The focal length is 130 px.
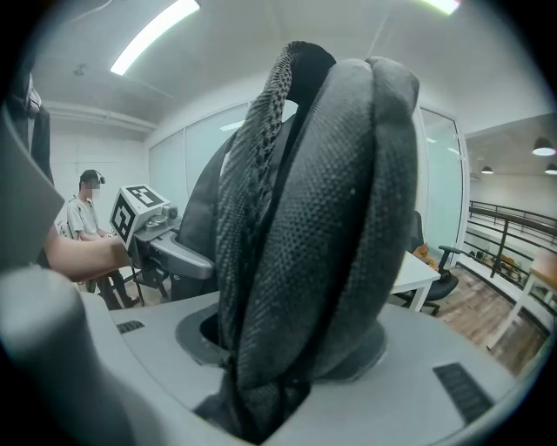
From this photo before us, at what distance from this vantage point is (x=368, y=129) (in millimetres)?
46

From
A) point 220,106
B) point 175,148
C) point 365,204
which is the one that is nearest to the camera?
point 365,204

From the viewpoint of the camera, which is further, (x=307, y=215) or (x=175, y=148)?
(x=175, y=148)

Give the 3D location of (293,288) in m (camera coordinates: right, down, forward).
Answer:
(0.006, 0.028, 0.052)

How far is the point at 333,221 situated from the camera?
5.0 centimetres

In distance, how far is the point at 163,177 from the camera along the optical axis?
1.629 meters

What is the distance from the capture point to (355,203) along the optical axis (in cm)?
4.9

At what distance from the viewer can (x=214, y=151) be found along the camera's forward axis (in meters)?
1.404

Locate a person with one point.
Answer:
(87, 214)

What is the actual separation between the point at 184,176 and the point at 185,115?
2.997 feet

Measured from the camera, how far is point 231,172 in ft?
0.201

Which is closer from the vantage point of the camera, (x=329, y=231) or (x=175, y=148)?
(x=329, y=231)

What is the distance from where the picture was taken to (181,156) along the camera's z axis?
149.3 cm

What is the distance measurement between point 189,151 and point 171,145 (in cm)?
45.3

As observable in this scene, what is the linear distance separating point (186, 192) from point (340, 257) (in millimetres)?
2067

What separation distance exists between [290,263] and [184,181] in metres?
2.098

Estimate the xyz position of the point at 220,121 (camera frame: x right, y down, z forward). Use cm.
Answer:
(-71.6, -123.0, 130.5)

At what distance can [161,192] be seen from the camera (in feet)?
5.552
